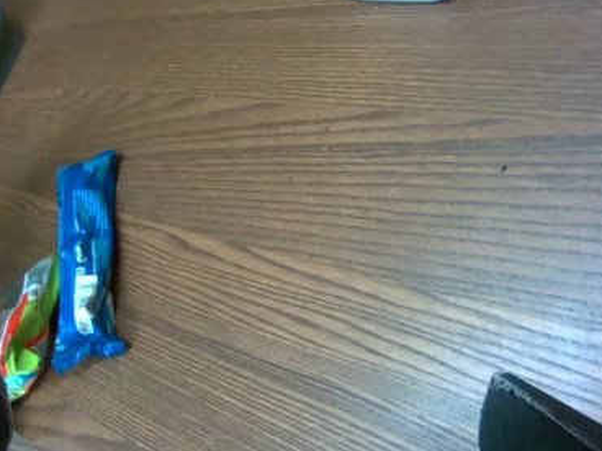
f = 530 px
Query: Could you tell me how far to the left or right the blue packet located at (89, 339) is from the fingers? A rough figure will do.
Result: It's 12 cm to the left.
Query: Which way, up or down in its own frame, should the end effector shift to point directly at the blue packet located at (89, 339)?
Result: Move the gripper down.
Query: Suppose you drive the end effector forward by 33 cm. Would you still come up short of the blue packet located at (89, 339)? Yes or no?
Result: no
